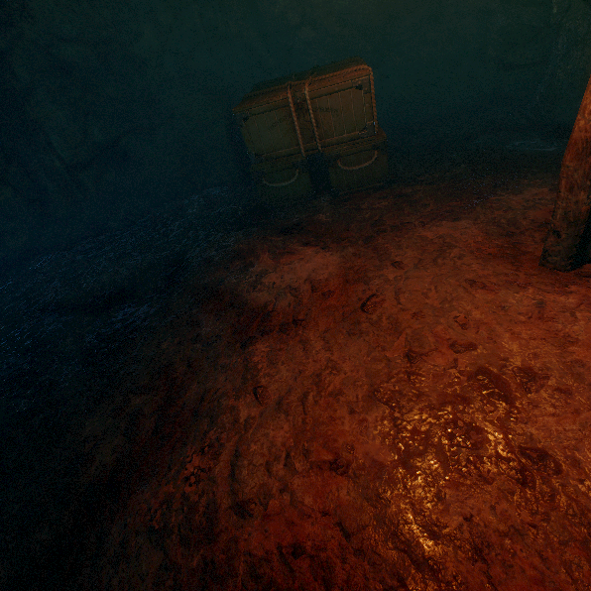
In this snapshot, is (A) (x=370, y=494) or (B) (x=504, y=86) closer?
(A) (x=370, y=494)

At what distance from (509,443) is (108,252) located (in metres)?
6.79

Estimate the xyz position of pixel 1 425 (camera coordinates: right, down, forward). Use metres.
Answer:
(-2.99, 1.32, 3.29)

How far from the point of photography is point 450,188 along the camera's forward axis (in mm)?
4697

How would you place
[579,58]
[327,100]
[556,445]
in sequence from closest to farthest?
[556,445] < [327,100] < [579,58]

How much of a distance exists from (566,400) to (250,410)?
7.61 feet

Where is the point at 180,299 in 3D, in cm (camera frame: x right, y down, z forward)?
(-161, 6, 447)

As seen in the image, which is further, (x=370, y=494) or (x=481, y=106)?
(x=481, y=106)

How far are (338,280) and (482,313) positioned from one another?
1.55 m

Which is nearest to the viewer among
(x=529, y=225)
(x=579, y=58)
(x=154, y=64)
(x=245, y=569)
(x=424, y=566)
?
(x=424, y=566)

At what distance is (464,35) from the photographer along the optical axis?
637cm

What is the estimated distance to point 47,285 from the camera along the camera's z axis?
19.4ft

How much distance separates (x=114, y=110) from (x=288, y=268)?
6.42 meters

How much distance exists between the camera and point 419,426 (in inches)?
91.1

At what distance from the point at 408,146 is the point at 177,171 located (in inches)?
207

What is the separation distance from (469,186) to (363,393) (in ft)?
12.1

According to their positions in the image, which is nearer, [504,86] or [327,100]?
[327,100]

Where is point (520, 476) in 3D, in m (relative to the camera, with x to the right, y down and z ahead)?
(1.38, 1.11, 1.96)

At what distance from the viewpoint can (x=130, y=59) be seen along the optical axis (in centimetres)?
735

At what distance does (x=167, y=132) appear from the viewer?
766 cm

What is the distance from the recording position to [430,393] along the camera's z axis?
8.18ft

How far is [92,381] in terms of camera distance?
3.52 m

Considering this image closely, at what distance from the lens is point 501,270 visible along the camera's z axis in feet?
10.5
